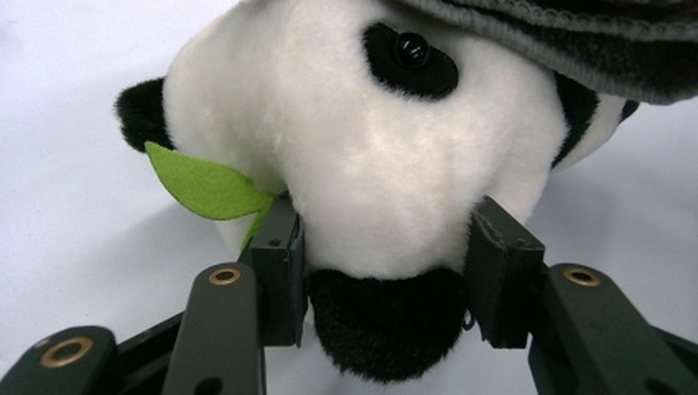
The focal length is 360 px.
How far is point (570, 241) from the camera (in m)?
0.198
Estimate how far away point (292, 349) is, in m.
0.135
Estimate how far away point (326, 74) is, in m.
0.100
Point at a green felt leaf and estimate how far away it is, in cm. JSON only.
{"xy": [203, 185], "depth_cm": 10.0}
